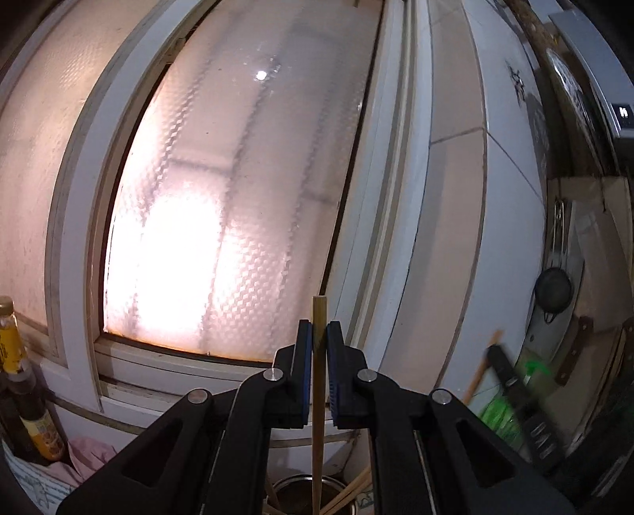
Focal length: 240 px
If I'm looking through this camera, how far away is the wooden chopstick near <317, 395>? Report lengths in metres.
0.107

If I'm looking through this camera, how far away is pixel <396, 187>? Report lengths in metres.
0.296

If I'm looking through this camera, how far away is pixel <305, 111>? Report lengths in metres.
0.309

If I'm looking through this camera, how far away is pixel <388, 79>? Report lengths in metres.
0.309

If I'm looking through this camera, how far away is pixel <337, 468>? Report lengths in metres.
0.291

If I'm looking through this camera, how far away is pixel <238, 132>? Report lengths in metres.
0.282

